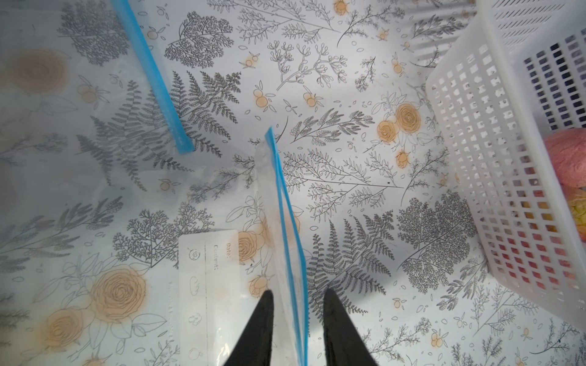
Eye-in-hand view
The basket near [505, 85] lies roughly 243 millimeters from the fingertips.
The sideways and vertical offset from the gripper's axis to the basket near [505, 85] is 186 millimeters right and 77 millimeters up.
